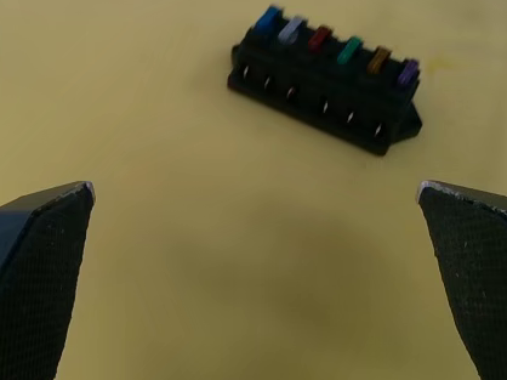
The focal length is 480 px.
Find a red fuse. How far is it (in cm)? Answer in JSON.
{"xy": [323, 33], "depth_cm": 24.8}
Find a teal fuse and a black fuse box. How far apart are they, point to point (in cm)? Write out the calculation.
Teal fuse: pixel (354, 43), depth ≈ 24.4 cm
Black fuse box: pixel (341, 88), depth ≈ 23.8 cm
Gap across the image ≈ 2.5 cm
Depth gap = 24.4 − 23.8 = 0.6 cm
Distance = √(gap across the image² + depth gap²) = √(2.5² + 0.6²) = 2.6 cm
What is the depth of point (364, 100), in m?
0.235
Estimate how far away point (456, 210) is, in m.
0.089
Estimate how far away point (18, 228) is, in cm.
7.0
